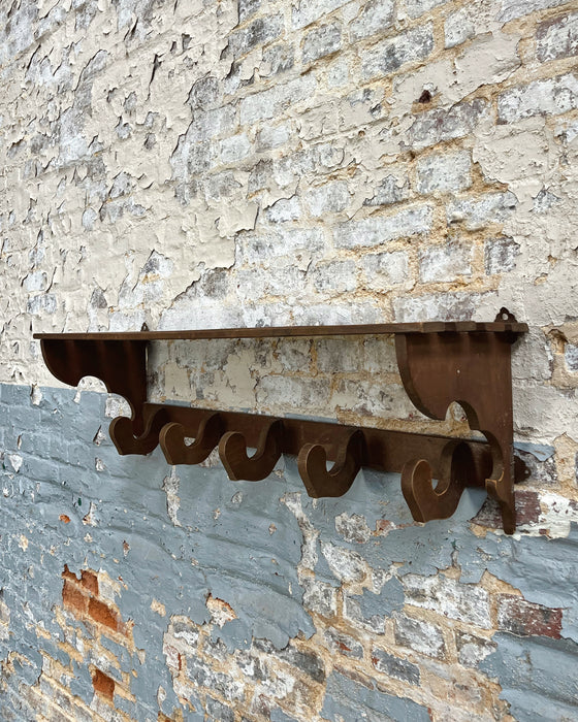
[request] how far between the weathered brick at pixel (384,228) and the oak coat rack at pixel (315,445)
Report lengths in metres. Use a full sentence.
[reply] The actual distance between the weathered brick at pixel (384,228) and the oak coat rack at pixel (315,445) is close to 0.42m.
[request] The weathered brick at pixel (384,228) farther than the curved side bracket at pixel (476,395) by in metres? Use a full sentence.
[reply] Relative to the curved side bracket at pixel (476,395), the weathered brick at pixel (384,228) is further back by 0.23m.
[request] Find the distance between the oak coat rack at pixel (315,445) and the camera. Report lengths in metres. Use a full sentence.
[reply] Along the camera's viewing axis, the oak coat rack at pixel (315,445) is 1.65m out.
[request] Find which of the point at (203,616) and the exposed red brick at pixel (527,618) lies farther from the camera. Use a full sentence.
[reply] Checking the point at (203,616) against the exposed red brick at pixel (527,618), the farther from the camera turns out to be the point at (203,616).
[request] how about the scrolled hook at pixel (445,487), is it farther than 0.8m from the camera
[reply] Yep.
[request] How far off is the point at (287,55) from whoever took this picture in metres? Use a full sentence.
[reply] The estimated depth of the point at (287,55) from the camera is 1.86m.
